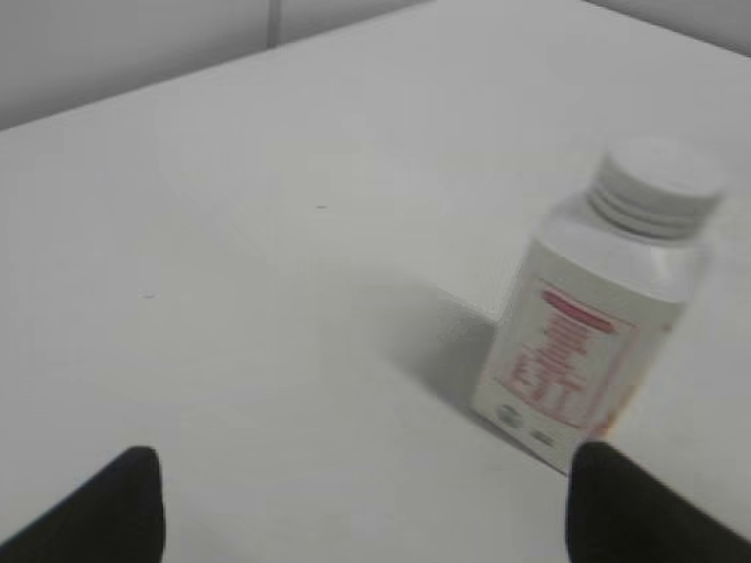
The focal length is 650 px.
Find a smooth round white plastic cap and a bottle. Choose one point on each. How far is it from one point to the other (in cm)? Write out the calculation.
Smooth round white plastic cap: at (659, 187), depth: about 22.0 cm
Bottle: at (614, 266), depth: about 23.2 cm
Difference in the image plane: about 2.7 cm
Depth difference = 23.2 - 22.0 = 1.2 cm
Straight-line distance = sqrt(difference in the image plane^2 + depth difference^2) = sqrt(2.7^2 + 1.2^2) = 3.0 cm
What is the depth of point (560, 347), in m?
0.261
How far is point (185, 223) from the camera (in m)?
0.398
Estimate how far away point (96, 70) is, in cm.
52.1
